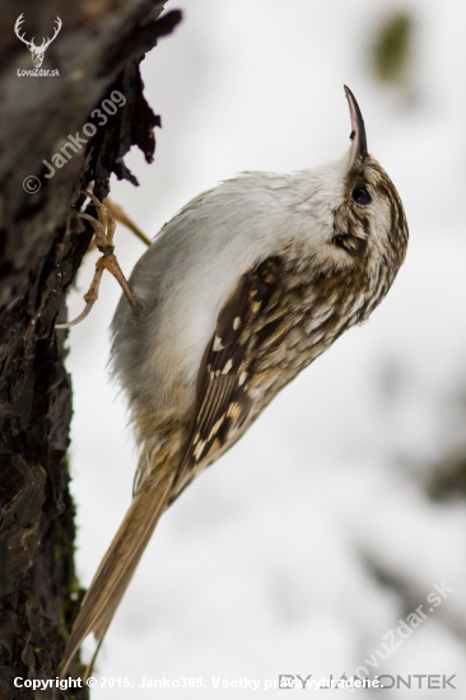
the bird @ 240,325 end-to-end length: 112 millimetres
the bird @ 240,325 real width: 35 millimetres
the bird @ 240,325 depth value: 188 millimetres
